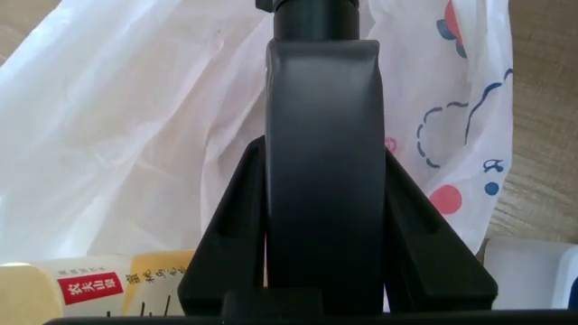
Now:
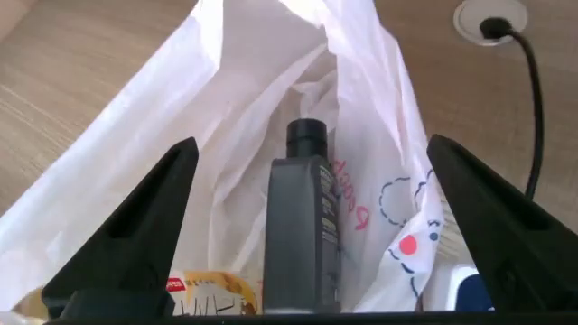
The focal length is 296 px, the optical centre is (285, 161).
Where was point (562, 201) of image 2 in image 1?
out of view
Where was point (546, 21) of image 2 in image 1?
out of view
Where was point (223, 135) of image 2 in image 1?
[214, 76]
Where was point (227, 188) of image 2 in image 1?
[221, 144]
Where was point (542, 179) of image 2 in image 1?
out of view
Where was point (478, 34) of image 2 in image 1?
out of view
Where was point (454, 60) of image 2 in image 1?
out of view
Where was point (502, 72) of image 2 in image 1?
out of view
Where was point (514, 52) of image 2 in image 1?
out of view
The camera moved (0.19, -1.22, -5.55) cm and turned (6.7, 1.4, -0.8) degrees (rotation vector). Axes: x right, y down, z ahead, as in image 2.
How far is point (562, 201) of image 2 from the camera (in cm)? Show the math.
Same point in image 1: out of view, so can't triangulate
Estimated depth ≈ 20.1 cm
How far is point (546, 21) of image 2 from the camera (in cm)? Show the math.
Same point in image 1: out of view, so can't triangulate
Estimated depth ≈ 25.7 cm
